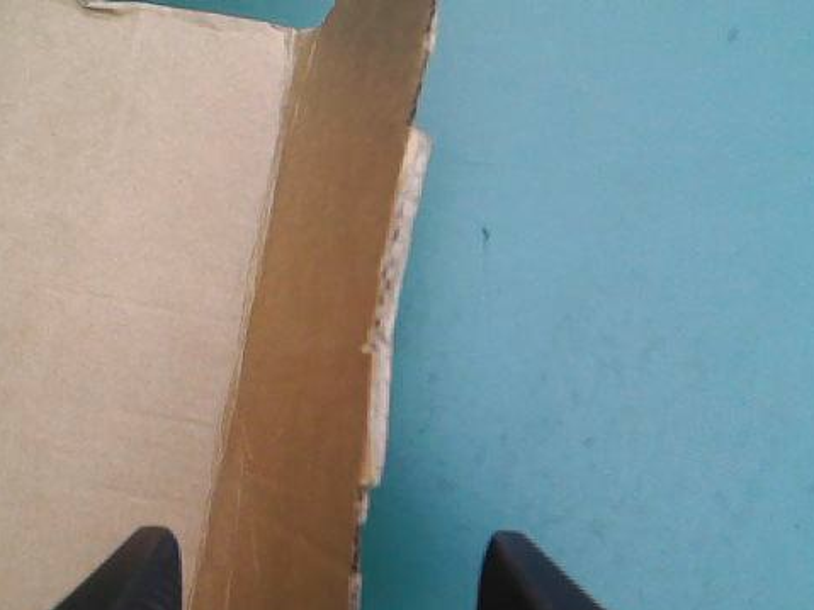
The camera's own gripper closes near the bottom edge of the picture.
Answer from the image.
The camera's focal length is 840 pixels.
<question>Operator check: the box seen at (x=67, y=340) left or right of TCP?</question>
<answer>left</answer>
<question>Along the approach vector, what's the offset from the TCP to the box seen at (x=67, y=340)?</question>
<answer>around 12.2 cm</answer>
